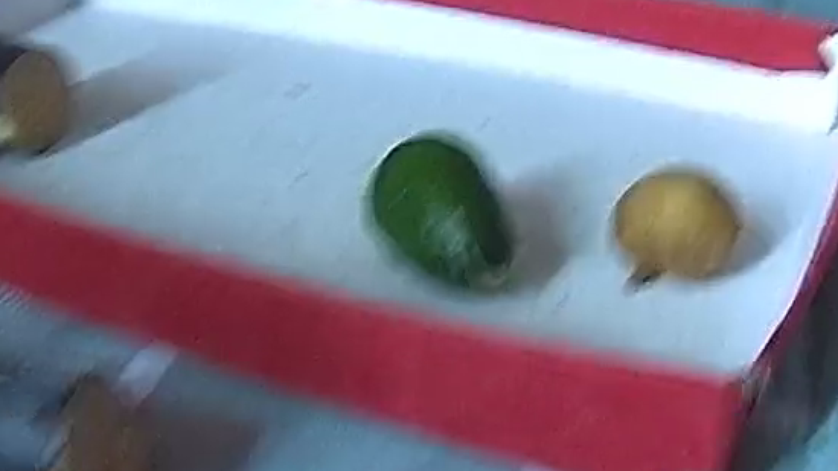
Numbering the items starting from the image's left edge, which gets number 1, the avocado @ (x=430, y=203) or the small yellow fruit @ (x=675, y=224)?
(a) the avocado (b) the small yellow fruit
a
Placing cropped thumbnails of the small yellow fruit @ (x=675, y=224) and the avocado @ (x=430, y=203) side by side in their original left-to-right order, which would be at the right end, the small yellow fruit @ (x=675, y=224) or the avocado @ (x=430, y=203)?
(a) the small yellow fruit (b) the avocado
a
